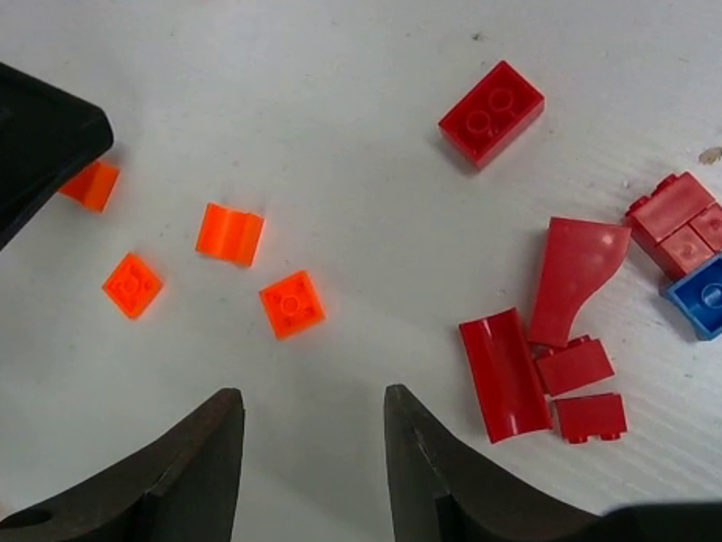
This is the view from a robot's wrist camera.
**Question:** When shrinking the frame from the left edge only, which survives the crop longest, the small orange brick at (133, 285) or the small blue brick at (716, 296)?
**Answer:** The small blue brick.

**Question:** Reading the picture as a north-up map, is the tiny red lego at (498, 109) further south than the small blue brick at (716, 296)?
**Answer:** No.

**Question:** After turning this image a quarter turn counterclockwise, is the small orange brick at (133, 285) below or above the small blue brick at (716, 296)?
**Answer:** Below.

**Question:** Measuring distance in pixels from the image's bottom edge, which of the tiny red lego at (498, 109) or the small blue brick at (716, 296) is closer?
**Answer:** The small blue brick.

